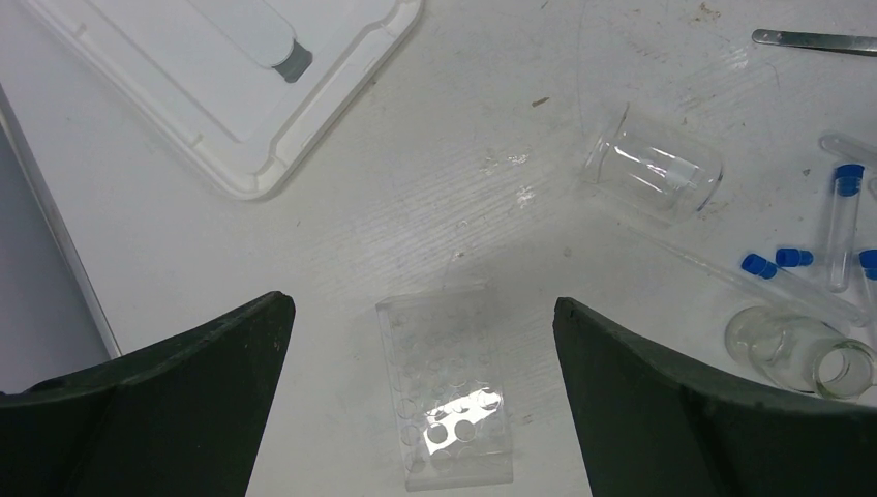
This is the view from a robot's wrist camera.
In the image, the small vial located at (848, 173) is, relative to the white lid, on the right.
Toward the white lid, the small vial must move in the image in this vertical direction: up.
